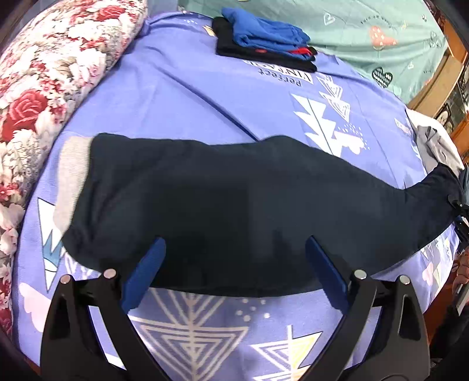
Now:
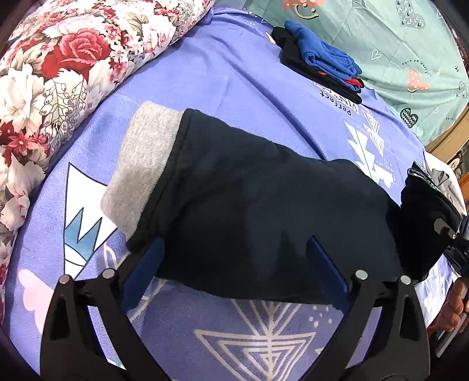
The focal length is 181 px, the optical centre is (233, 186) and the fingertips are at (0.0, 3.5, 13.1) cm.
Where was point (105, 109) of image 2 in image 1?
[56, 147]
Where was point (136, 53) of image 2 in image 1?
[71, 92]
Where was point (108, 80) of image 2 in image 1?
[53, 123]
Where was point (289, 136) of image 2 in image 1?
[214, 125]
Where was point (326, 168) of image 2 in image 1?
[245, 151]
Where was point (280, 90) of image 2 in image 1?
[206, 81]
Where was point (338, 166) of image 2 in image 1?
[264, 146]
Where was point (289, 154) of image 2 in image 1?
[195, 147]
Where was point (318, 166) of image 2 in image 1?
[233, 151]
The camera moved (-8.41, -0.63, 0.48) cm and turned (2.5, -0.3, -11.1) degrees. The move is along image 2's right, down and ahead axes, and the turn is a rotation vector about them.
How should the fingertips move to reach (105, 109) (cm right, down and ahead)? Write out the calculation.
Same point in image 1: (56, 147)
Lens distortion: too large to triangulate
Depth by eye ≈ 15.3 cm
Right of the camera ≈ -14.7 cm
Down from the camera ≈ -8.9 cm
Offset = (right, down, depth) - fingertips = (-14.7, -8.9, 15.3) - (0.0, 3.5, 13.1) = (-14.7, -12.4, 2.2) cm
Would the fingertips close on that exact spot? no
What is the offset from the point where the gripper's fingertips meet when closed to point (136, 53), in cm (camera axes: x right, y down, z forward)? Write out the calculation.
Same point in image 1: (71, 92)
Lens distortion: too large to triangulate
Depth by eye ≈ 15.7 cm
Right of the camera ≈ -12.5 cm
Down from the camera ≈ -17.0 cm
Offset = (right, down, depth) - fingertips = (-12.5, -17.0, 15.7) - (0.0, 3.5, 13.1) = (-12.5, -20.5, 2.6) cm
Would the fingertips close on that exact spot? no
